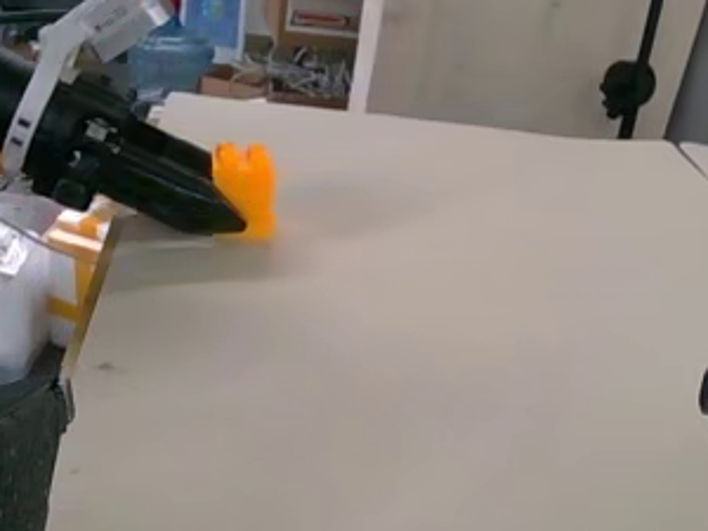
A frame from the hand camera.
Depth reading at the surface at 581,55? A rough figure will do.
About 117 cm.
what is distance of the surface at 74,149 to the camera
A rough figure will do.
About 43 cm.
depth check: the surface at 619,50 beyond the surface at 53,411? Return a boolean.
True
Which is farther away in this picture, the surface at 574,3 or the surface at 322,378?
The surface at 574,3.
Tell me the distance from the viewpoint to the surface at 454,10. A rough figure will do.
About 113 cm.
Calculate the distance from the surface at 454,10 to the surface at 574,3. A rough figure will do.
About 15 cm.
